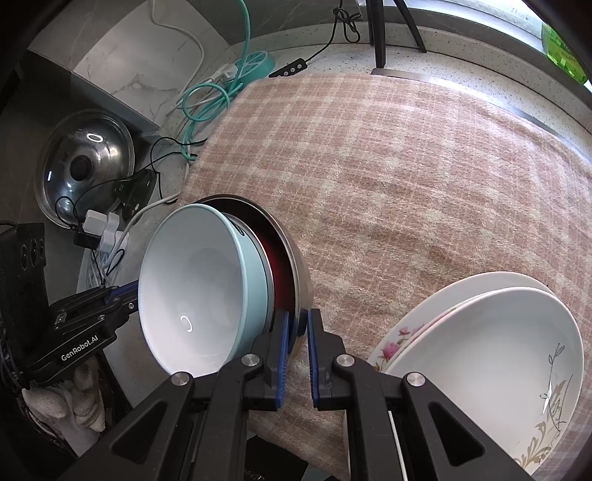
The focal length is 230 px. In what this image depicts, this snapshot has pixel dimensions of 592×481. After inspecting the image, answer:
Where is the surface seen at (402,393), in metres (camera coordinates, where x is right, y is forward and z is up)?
(0.036, 0.063, -0.047)

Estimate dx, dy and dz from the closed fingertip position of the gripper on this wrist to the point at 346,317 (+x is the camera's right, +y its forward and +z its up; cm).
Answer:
(3.8, 4.3, -1.1)

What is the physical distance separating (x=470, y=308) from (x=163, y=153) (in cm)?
56.4

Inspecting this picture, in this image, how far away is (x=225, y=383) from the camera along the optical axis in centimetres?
6.4

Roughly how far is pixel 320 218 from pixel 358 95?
0.16 meters

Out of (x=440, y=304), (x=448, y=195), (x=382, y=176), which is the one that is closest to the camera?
(x=440, y=304)

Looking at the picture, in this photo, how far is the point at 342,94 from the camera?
21.8 cm

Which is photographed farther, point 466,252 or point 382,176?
point 382,176

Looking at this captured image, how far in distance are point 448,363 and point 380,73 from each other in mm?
363

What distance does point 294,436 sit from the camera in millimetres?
165

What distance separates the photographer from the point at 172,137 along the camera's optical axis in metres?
0.40

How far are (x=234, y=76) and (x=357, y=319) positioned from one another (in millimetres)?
457

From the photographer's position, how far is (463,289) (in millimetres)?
117

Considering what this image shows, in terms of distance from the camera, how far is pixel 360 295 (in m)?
0.17

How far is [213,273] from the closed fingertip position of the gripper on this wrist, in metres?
0.07

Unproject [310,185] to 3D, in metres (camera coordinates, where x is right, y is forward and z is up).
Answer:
(0.012, 0.205, 0.067)

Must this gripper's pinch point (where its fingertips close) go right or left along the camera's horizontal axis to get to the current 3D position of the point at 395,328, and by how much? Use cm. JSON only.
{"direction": "right", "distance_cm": 6.1}

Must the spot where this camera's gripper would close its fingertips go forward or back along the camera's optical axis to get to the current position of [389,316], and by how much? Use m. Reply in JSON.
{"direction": "forward", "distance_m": 0.030}

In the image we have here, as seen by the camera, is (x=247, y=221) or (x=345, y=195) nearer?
(x=247, y=221)

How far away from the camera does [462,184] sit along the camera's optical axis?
0.15 m

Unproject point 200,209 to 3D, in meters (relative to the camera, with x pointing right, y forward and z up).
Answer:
(-0.057, 0.125, 0.029)

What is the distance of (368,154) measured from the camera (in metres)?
0.19

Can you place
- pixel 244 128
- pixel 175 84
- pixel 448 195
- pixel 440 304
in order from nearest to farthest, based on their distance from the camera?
1. pixel 440 304
2. pixel 448 195
3. pixel 244 128
4. pixel 175 84

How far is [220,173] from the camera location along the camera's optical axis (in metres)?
0.26

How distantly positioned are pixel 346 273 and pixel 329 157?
0.367 feet

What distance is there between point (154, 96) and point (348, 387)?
22.16 inches

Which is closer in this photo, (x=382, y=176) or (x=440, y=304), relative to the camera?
(x=440, y=304)
